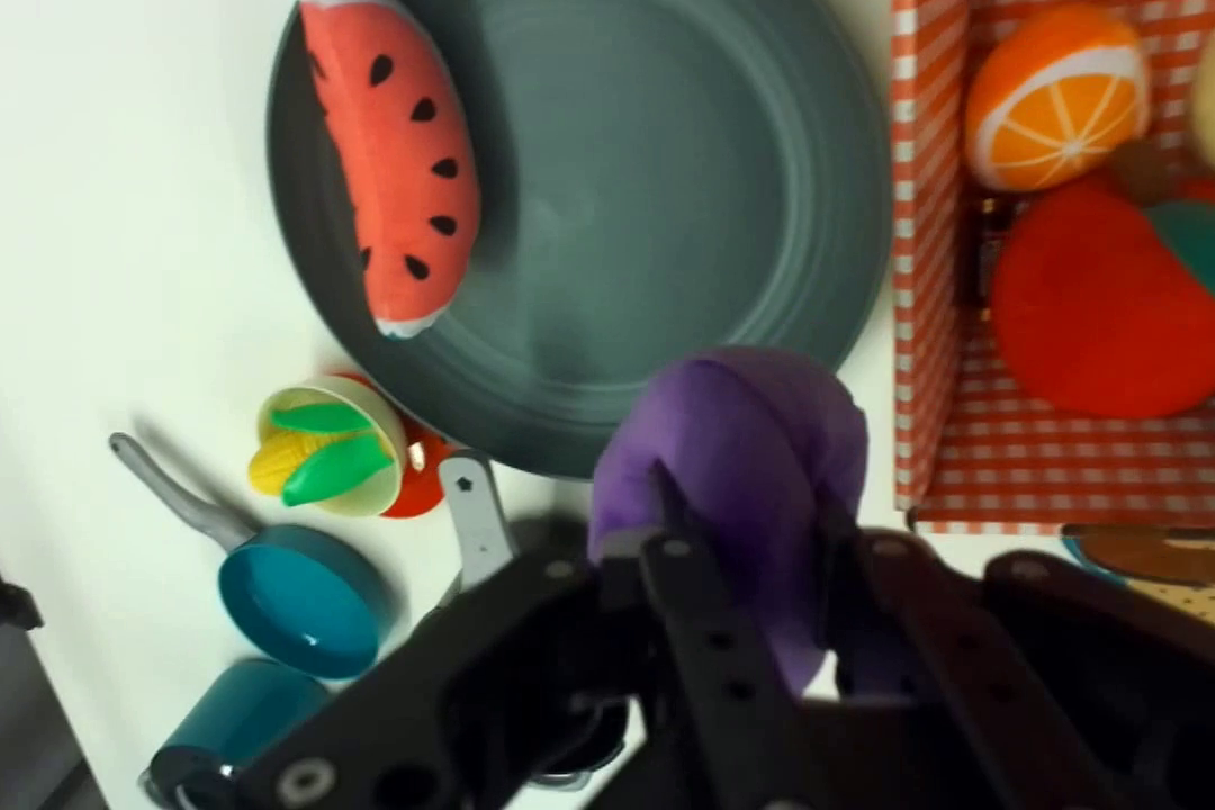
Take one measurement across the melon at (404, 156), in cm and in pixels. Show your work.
True size ≈ 5.0 cm
Opposite edges: (343, 172), (470, 140)
Size in the image = √((470 - 343)² + (172 - 140)²) = 131 px
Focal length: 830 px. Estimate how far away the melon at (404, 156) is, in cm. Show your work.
Distance = focal length · true size / size in the image = 830 · 5.0 / 131 = 31.7 cm
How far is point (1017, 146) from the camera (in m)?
0.253
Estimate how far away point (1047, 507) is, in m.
0.266
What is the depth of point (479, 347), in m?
0.405
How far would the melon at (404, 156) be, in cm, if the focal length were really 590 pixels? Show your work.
Distance = focal length · true size / size in the image = 590 · 5.0 / 131 = 22.5 cm
